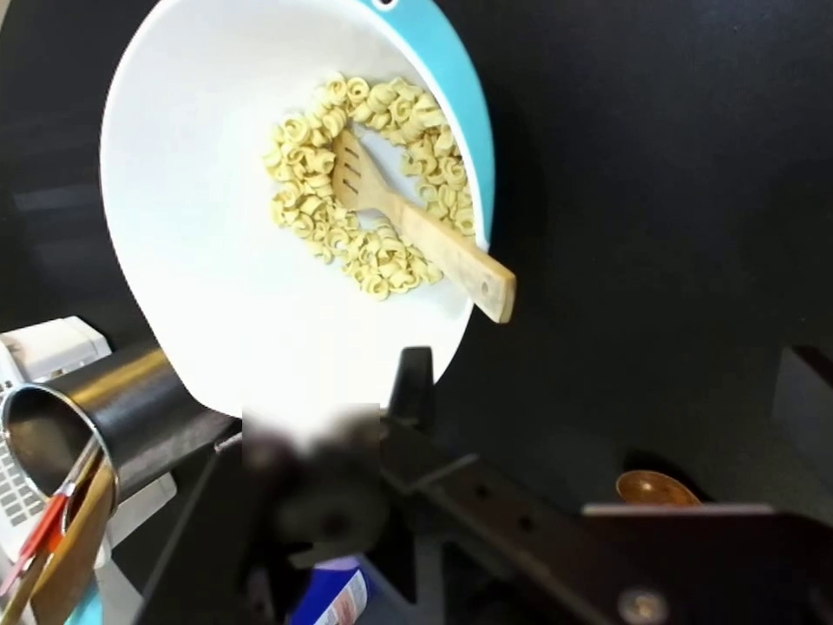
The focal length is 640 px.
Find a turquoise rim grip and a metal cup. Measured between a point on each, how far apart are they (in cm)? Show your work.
Turquoise rim grip: at (423, 36), depth ≈ 32.2 cm
Metal cup: at (122, 402), depth ≈ 56.6 cm
Difference across the image ≈ 36.6 cm
Depth difference = 56.6 − 32.2 = 24.4 cm
Distance = √(difference across the image² + depth difference²) = √(36.6² + 24.4²) = 44.0 cm
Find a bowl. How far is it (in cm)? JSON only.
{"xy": [280, 344], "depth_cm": 53.2}
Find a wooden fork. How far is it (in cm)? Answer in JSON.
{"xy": [476, 272], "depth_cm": 33.3}
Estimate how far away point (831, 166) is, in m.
0.412
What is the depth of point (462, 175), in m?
0.488
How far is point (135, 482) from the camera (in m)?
0.577
